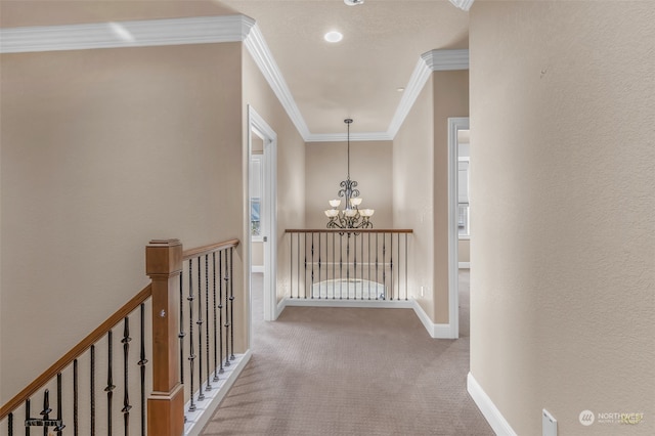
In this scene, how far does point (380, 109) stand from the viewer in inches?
187

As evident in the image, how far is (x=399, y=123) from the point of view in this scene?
5238 mm

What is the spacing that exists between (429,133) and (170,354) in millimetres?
2975

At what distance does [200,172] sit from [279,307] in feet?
6.64

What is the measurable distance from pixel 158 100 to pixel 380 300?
3.35 meters

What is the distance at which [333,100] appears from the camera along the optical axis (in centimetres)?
440

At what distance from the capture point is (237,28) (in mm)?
2582

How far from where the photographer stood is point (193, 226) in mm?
2680

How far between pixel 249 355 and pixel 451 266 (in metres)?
2.07

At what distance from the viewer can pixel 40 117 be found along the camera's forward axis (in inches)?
112

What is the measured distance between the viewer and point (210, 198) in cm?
267

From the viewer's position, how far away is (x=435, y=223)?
3211 mm

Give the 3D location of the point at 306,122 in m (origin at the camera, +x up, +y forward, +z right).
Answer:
(1.64, 5.49, -0.36)

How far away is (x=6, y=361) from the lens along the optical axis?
112 inches

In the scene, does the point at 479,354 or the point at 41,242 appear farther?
the point at 41,242

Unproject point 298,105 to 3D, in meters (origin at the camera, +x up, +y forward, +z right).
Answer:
(1.62, 4.62, -0.42)

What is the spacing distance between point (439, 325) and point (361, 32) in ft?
9.26

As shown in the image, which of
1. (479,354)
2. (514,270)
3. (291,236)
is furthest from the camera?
(291,236)

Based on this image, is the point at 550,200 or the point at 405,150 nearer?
the point at 550,200

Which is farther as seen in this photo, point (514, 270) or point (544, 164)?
point (514, 270)

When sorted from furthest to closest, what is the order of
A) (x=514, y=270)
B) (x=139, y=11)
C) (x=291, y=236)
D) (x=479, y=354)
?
1. (x=291, y=236)
2. (x=139, y=11)
3. (x=479, y=354)
4. (x=514, y=270)

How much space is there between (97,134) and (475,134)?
3.04 meters

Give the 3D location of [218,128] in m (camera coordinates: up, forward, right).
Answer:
(0.74, 2.67, -0.91)
